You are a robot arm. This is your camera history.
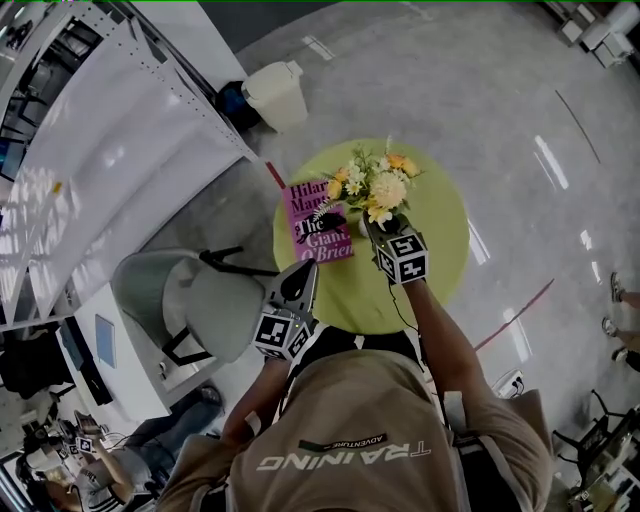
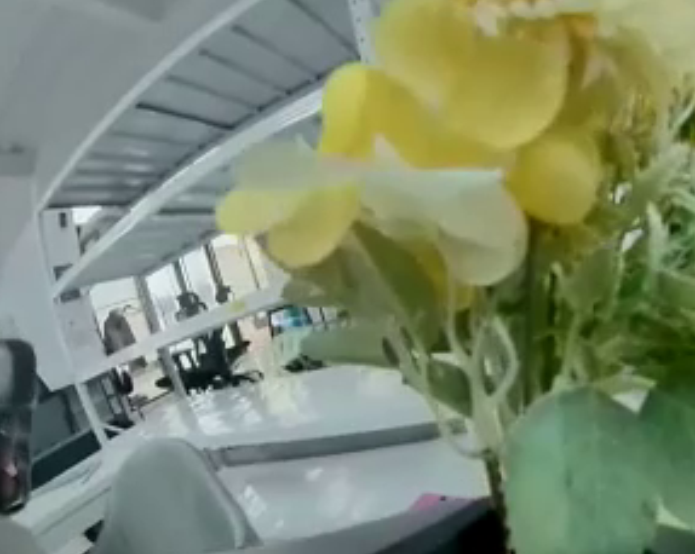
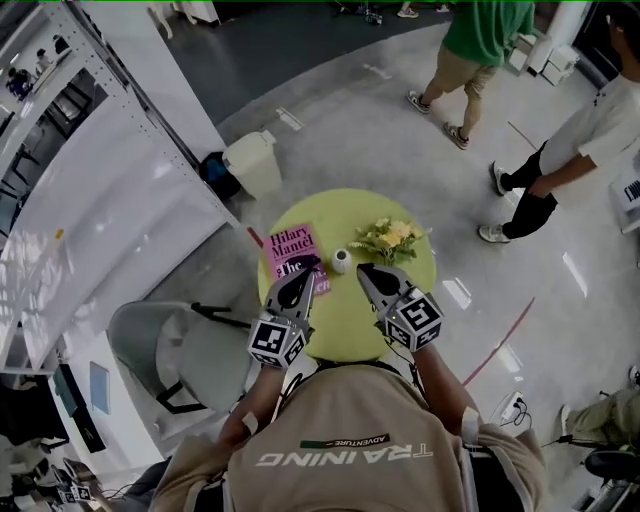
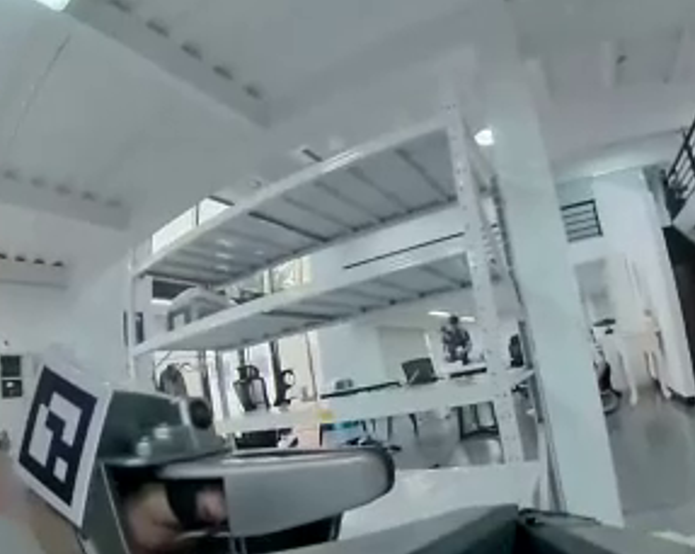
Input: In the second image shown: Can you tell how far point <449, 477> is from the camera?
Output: 1.25 metres
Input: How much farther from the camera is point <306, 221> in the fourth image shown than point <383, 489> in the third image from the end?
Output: 0.47 metres
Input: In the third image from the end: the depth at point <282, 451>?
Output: 2.20 metres
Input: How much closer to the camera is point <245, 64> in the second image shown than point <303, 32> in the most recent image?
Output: 0.56 metres
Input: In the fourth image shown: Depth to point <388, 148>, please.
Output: 1.25 metres
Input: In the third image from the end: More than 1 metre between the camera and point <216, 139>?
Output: yes
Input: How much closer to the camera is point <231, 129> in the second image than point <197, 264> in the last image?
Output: 0.32 metres
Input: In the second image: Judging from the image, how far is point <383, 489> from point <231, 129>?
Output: 1.80 metres
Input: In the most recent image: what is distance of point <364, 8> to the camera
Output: 1.79 metres
